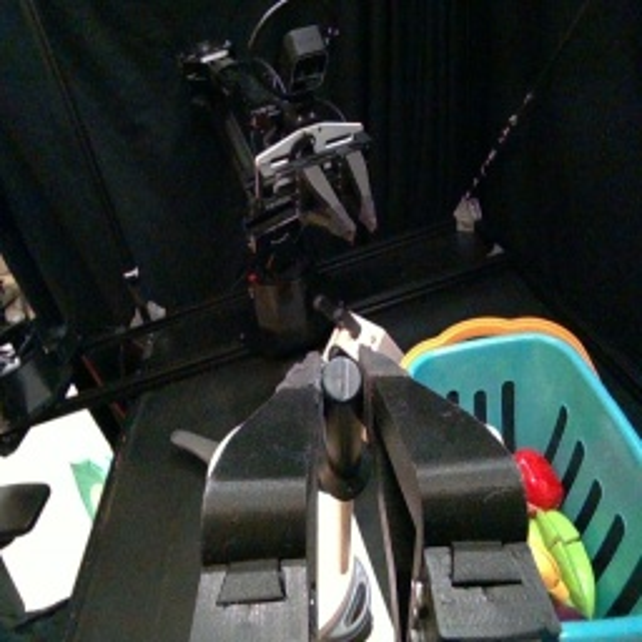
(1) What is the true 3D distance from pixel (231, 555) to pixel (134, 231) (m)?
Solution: About 0.879 m.
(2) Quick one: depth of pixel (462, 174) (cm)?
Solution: About 83.3 cm.
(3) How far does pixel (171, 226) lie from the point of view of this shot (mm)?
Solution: About 854 mm.
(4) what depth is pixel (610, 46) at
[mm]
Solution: About 485 mm.
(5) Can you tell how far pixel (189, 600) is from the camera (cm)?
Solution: About 43.1 cm.
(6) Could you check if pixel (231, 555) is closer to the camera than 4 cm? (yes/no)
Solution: No.
